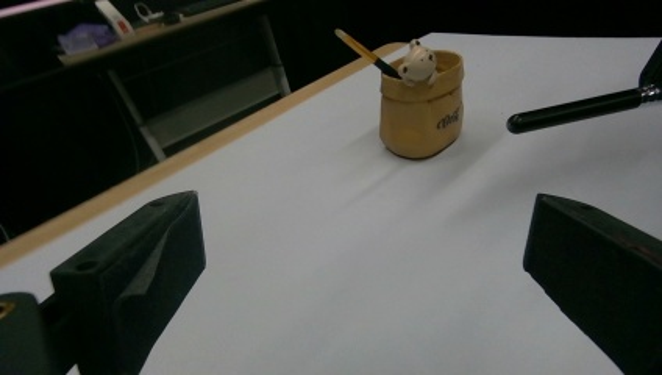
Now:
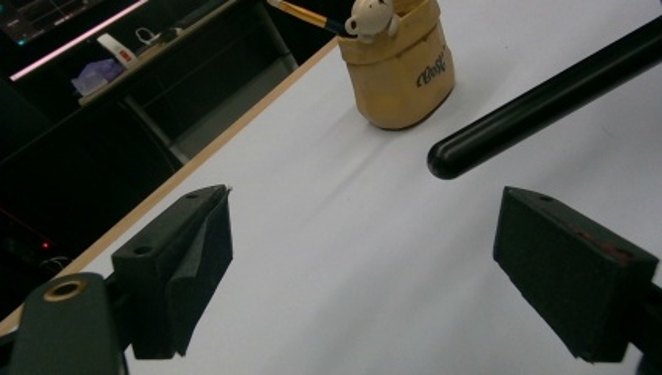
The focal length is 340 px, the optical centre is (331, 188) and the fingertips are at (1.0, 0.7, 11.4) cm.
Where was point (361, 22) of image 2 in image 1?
[411, 69]
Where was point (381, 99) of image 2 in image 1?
[406, 131]
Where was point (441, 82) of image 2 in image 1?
[453, 129]
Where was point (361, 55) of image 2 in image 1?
[400, 93]
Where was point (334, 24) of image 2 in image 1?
[381, 62]
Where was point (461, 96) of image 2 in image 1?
[464, 143]
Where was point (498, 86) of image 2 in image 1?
[495, 142]
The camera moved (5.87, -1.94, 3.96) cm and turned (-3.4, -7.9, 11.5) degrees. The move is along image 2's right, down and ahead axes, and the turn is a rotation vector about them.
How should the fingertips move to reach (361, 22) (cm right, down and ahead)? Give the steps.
Match in image 1: (411, 69)
Lens distortion: small
Without the rotation = (411, 69) rotated by (3.4, 7.9, -11.5) degrees = (435, 21)
Disparity in x = 435 - 361 = 74 px
Pixels from centre = 435 - 331 = 104 px
Depth = (focal length * move right - pixels from centre * move ahead) / disparity = (340 * 5.87 - 104 * 3.96) / 74 = (1995.8 - 411.84) / 74 = 1583.96 / 74 = 21.4 cm
Right of the camera = (x - centre x) * depth / focal length = (361 - 331) * 21.4 / 340 = 1.9 cm
Down from the camera = (y - centre y) * depth / focal length = (22 - 188) * 21.4 / 340 = -10.4 cm
Offset = (right, down, depth) - fingertips = (1.9, -10.4, 21.4) - (1.0, 0.7, 11.4) = (0.9, -11.1, 10.0) cm
Between the fingers? no
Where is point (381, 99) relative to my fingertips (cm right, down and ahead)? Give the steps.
Match in image 1: (406, 131)
Lens distortion: small
Without the rotation = (406, 131) rotated by (3.4, 7.9, -11.5) degrees = (442, 88)
Disparity in x = 442 - 381 = 61 px
Pixels from centre = 442 - 331 = 111 px
Depth = (focal length * move right - pixels from centre * move ahead) / disparity = (340 * 5.87 - 111 * 3.96) / 61 = (1995.8 - 439.56) / 61 = 1556.24 / 61 = 25.5 cm
Right of the camera = (x - centre x) * depth / focal length = (381 - 331) * 25.5 / 340 = 3.8 cm
Down from the camera = (y - centre y) * depth / focal length = (99 - 188) * 25.5 / 340 = -6.7 cm
Offset = (right, down, depth) - fingertips = (3.8, -6.7, 25.5) - (1.0, 0.7, 11.4) = (2.8, -7.4, 14.1) cm
Between the fingers? no
